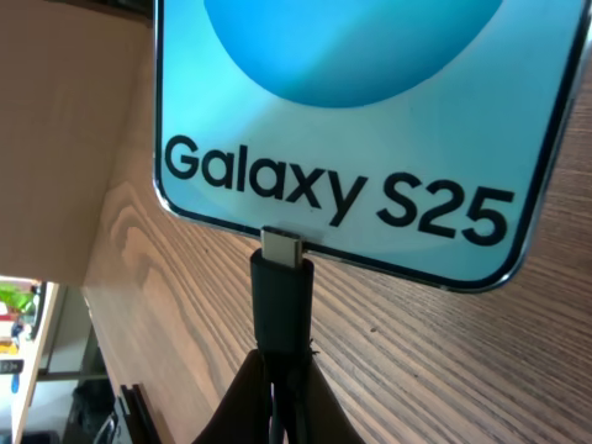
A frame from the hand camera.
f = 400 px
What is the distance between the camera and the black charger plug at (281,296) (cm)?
Roughly 8.2 centimetres.

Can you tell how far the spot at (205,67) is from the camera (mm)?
It's about 75 millimetres away.

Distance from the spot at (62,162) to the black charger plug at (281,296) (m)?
It's about 0.663 metres.

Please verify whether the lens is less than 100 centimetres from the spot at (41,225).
yes

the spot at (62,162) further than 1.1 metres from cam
no

